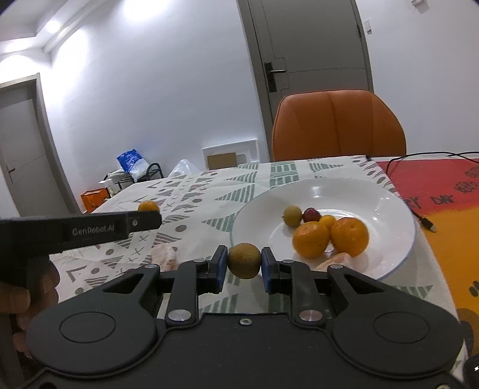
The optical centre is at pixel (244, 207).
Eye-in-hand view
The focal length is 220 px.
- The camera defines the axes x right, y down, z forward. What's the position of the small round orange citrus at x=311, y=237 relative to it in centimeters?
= (6.5, 3.9, 21.3)
